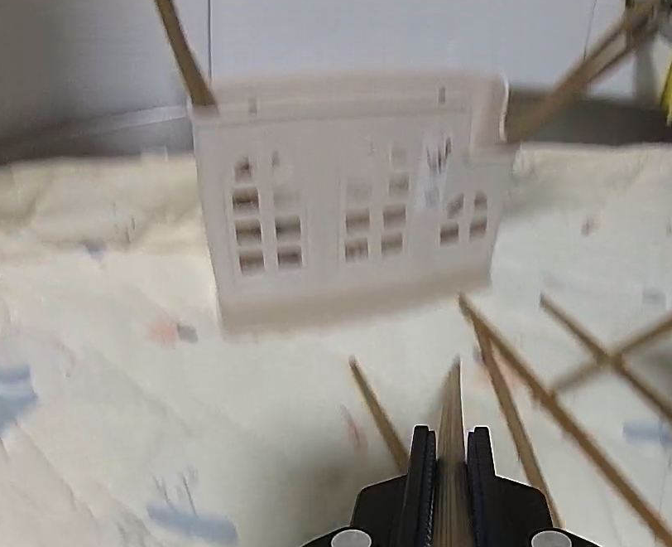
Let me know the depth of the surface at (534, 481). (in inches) 8.7 in
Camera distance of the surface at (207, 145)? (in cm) 24.6 cm
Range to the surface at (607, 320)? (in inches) 12.7 in
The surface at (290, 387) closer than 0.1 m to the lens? nope
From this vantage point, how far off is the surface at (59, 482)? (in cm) 22.6 cm
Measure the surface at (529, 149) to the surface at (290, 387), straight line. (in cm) 29.7 cm
